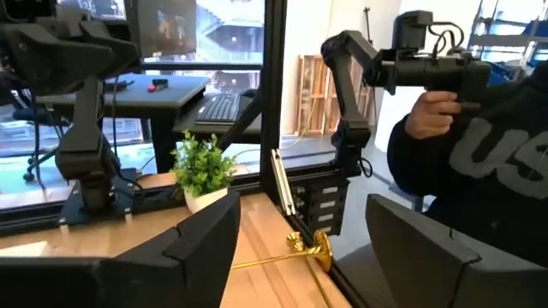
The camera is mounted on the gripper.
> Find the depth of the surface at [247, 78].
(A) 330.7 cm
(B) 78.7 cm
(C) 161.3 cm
(A) 330.7 cm
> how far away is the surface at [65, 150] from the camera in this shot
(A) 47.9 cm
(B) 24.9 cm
(A) 47.9 cm
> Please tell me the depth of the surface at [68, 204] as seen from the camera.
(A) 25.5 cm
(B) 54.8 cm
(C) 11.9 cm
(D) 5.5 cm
(B) 54.8 cm
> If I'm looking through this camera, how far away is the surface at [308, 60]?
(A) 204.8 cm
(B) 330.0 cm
(B) 330.0 cm
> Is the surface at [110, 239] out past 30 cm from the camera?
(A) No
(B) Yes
(B) Yes
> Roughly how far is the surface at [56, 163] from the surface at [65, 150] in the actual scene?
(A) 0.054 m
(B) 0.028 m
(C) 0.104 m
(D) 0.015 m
(B) 0.028 m
